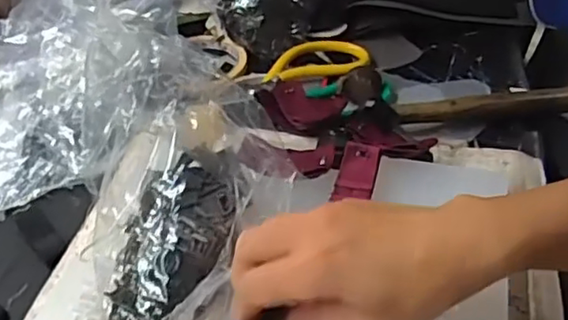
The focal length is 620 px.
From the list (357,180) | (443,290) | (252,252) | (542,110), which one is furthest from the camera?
(542,110)

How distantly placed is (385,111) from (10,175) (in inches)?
11.56

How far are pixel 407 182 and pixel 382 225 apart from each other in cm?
14.2

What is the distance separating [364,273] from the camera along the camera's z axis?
288mm

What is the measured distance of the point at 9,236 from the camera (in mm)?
474

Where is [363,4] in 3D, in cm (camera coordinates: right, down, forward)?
(7.9, -15.3, 59.2)

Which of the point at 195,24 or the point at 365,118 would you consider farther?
the point at 195,24

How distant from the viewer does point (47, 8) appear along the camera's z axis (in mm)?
536

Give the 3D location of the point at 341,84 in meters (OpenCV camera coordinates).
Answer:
(0.052, -0.068, 0.543)

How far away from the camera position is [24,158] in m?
0.496

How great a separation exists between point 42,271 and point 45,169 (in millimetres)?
84

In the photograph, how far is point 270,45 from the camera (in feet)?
1.998

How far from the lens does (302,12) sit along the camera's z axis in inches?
24.20

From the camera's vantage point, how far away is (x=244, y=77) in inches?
23.00

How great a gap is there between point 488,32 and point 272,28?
0.225m

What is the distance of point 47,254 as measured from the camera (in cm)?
45.9

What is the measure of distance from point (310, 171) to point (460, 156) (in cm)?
12.7

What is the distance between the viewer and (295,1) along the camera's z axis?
61.6 cm

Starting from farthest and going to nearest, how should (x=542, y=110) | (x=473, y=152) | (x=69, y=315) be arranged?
(x=542, y=110) → (x=473, y=152) → (x=69, y=315)

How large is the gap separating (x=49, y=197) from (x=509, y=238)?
350 mm

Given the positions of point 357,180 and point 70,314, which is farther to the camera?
point 357,180

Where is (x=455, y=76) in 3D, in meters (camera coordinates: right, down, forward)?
(0.163, -0.079, 0.571)

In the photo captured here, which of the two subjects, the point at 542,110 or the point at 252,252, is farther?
the point at 542,110
